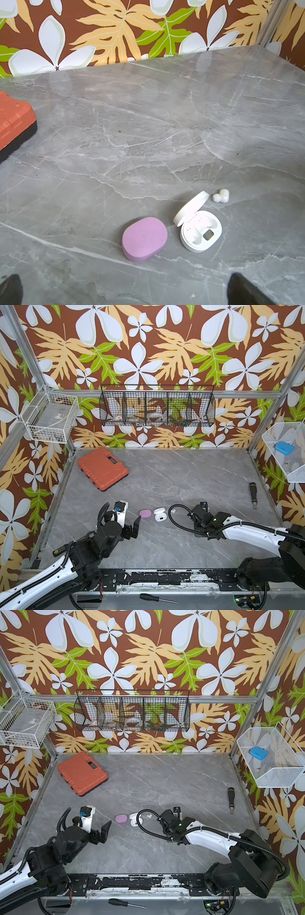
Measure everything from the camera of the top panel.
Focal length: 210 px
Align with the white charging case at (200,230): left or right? right
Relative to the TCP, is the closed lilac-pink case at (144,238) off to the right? yes
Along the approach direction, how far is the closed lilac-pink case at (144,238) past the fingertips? 12.8 centimeters
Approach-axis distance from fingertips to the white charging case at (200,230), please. 14.5 centimeters
